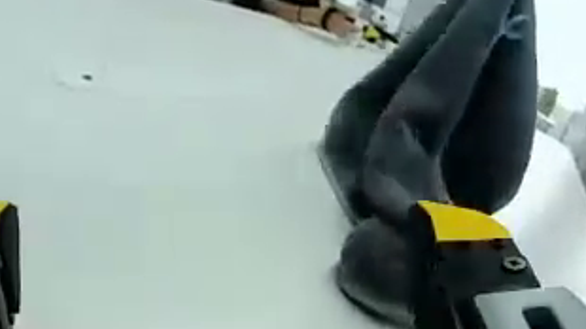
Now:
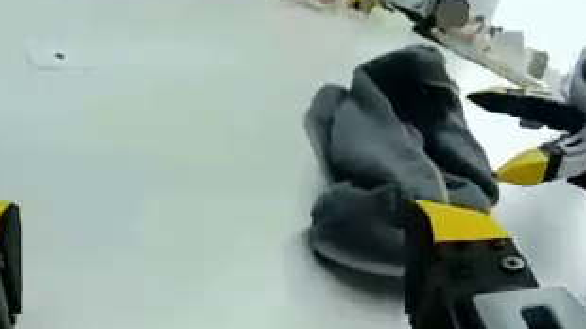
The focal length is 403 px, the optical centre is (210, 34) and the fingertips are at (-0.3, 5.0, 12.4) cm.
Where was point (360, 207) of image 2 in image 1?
[384, 245]
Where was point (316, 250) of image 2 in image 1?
[340, 286]
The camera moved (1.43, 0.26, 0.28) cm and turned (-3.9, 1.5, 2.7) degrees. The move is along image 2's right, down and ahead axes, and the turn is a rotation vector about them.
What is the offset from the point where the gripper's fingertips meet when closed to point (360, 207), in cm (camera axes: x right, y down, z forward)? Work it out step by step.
Same point in image 1: (384, 245)
Lens distortion: too large to triangulate
Estimated depth ≈ 20.2 cm
Right of the camera ≈ 8.5 cm
Down from the camera ≈ 9.8 cm
From the fingertips = (right, down, depth) − fingertips = (8.5, 9.8, 20.2) − (-0.3, 5.0, 12.4) = (8.8, 4.8, 7.8) cm
If I closed now, would that point be between the fingertips? no
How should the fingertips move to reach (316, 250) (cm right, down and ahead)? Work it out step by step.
Same point in image 1: (340, 286)
Lens distortion: too large to triangulate
Estimated depth ≈ 20.8 cm
Right of the camera ≈ 6.3 cm
Down from the camera ≈ 12.8 cm
From the fingertips = (right, down, depth) − fingertips = (6.3, 12.8, 20.8) − (-0.3, 5.0, 12.4) = (6.6, 7.8, 8.4) cm
If I closed now, would that point be between the fingertips? no
